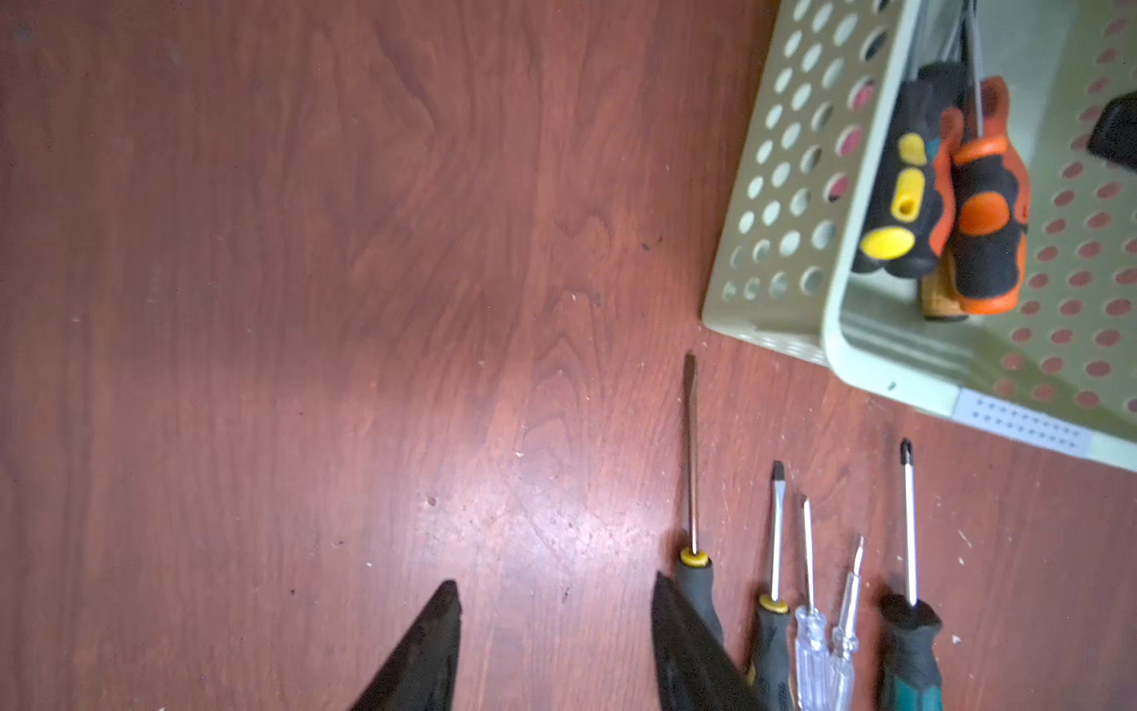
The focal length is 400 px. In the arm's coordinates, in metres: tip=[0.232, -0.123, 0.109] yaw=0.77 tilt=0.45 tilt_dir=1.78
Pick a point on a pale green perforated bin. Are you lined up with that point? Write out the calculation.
Pale green perforated bin: pixel (1032, 374)
Where the gripper would land: (510, 455)
Error right in the image: about 0.289 m
Error up in the image: about 0.032 m
Image right, in the arm's axes = (cos(yaw), sin(yaw)) = (cos(0.77), sin(0.77)) = (0.718, 0.696)
Image up, in the arm's axes = (-sin(yaw), cos(yaw)) = (-0.696, 0.718)
Move = error right * image right + error up * image up = 0.289 * (0.718, 0.696) + 0.032 * (-0.696, 0.718) = (0.185, 0.224) m
Target = tip + move = (0.232, -0.123) + (0.185, 0.224) = (0.417, 0.101) m
Distance to move = sqrt(0.185^2 + 0.224^2) = 0.291 m
Lined up (within 0.02 m)? 0.291 >= 0.02, so no
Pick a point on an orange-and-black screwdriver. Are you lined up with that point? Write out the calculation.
Orange-and-black screwdriver: pixel (992, 181)
Where the gripper would land: (510, 455)
Error right in the image: about 0.232 m
Error up in the image: about 0.123 m
Image right, in the arm's axes = (cos(yaw), sin(yaw)) = (cos(0.77), sin(0.77)) = (0.718, 0.696)
Image up, in the arm's axes = (-sin(yaw), cos(yaw)) = (-0.696, 0.718)
Move = error right * image right + error up * image up = 0.232 * (0.718, 0.696) + 0.123 * (-0.696, 0.718) = (0.081, 0.250) m
Target = tip + move = (0.232, -0.123) + (0.081, 0.250) = (0.313, 0.127) m
Distance to move = sqrt(0.081^2 + 0.250^2) = 0.263 m
Lined up (within 0.02 m)? 0.263 >= 0.02, so no
